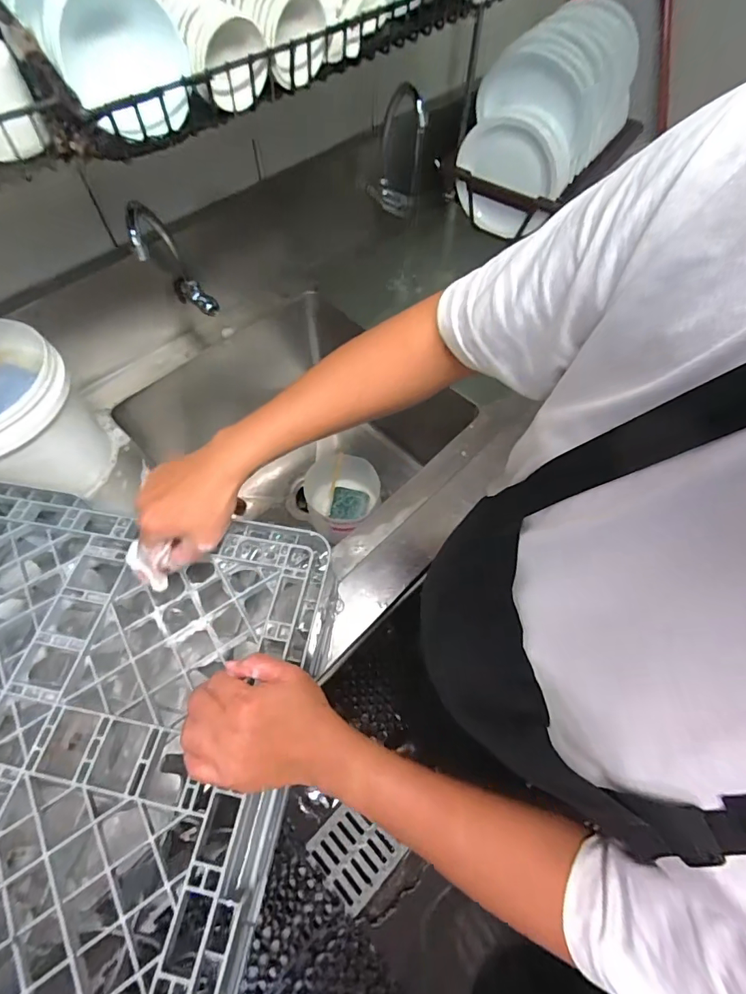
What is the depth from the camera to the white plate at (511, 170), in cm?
98.8
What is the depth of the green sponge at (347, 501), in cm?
99.7
